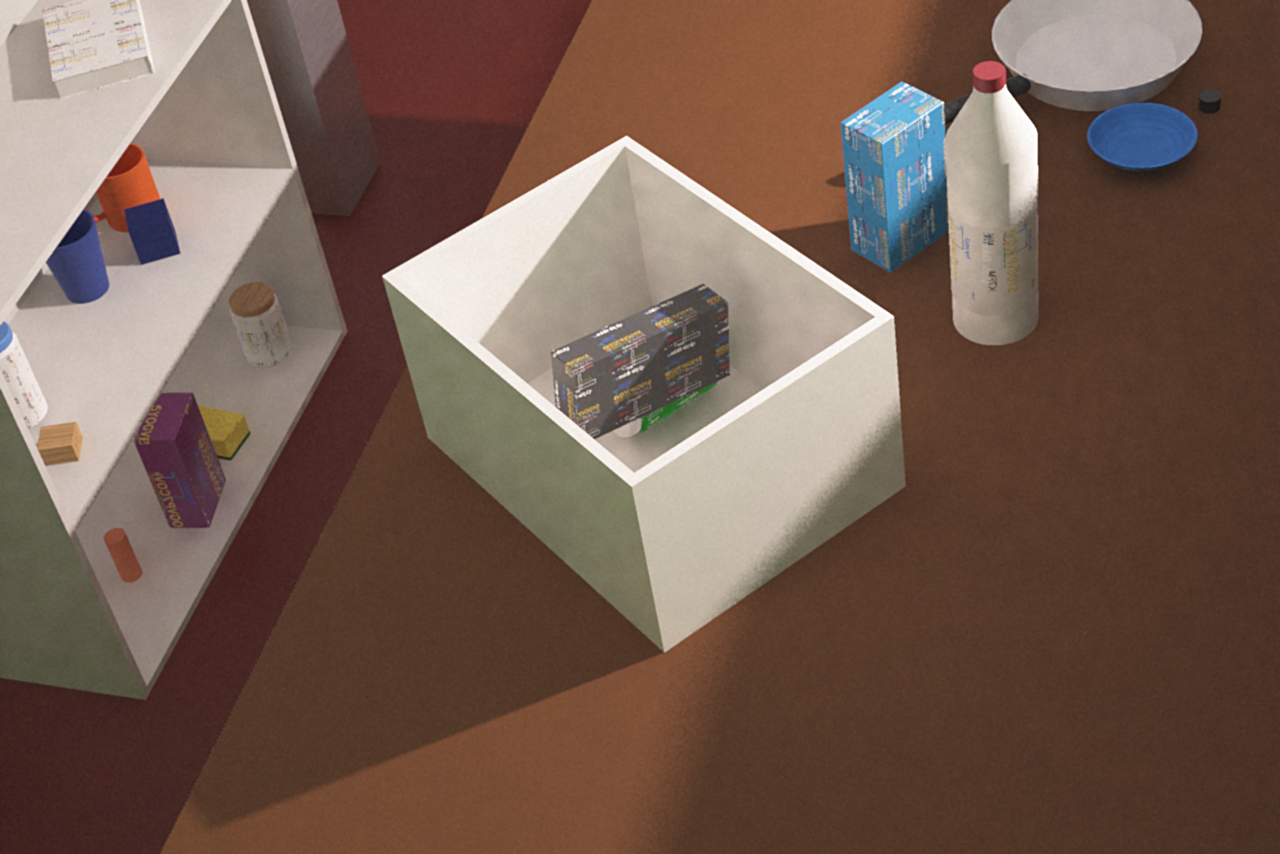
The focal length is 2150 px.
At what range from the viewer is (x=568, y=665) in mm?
1983

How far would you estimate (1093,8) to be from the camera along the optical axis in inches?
102.39

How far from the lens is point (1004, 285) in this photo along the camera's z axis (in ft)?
7.082

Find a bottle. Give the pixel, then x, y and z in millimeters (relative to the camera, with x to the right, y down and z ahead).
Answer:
(993, 213), at (344, -208, 2095)

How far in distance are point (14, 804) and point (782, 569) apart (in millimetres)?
1259

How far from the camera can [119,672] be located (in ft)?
9.358

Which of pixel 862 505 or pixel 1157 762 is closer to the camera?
pixel 1157 762

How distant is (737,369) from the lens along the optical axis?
2.234 meters

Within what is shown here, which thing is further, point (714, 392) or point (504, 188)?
point (504, 188)

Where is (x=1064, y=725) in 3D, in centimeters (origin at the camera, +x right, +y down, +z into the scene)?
(36.7, 25.8, 186.0)

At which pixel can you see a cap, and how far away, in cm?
(1209, 101), 243.1 cm

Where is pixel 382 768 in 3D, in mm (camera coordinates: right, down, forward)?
(-231, 306, 1926)

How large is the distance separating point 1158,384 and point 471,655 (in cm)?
73.3

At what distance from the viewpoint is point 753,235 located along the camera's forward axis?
205.1 centimetres

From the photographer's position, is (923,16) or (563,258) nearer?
(563,258)

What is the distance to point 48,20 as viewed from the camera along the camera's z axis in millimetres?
2863

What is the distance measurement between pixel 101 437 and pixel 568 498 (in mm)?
1019

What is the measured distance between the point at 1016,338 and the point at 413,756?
76.0 centimetres

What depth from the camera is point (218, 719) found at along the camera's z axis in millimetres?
2841
